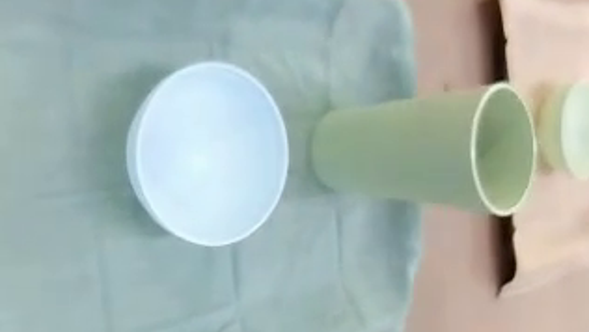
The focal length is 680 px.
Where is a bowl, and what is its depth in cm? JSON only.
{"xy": [205, 146], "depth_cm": 45.8}
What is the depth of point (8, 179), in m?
0.40
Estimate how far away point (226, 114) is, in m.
0.46
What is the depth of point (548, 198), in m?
0.79
